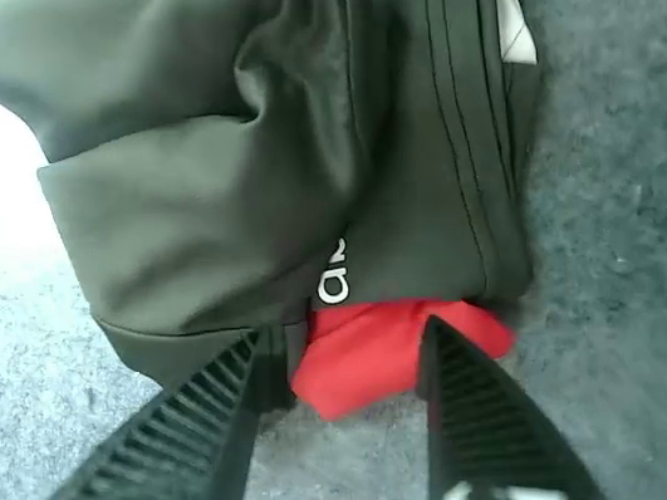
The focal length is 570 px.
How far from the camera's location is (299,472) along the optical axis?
0.25 m

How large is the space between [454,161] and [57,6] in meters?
0.15

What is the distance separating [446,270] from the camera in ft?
0.71

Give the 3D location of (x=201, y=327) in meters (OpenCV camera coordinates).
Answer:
(-0.048, 0.028, 0.206)

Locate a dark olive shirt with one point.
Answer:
(234,153)

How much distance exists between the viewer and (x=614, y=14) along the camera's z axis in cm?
23.5

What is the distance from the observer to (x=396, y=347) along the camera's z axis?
22.2cm

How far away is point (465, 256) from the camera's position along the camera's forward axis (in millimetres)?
217

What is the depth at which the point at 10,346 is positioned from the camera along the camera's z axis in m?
0.30

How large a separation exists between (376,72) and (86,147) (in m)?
0.10

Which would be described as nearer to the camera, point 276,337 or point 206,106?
point 276,337

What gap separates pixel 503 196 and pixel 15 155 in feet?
0.86

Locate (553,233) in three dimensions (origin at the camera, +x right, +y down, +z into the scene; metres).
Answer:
(0.089, -0.007, 0.233)

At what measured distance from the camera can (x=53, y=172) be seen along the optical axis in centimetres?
19.7

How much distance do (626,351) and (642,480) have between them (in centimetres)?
4.8

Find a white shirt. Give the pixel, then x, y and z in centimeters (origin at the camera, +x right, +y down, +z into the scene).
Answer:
(515, 39), at (6.5, -7.6, 20.6)

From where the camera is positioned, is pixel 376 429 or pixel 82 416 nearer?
pixel 376 429

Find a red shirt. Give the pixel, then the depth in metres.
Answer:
(386, 352), 0.223 metres

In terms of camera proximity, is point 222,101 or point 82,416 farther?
point 82,416

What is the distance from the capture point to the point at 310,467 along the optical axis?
25.2 cm
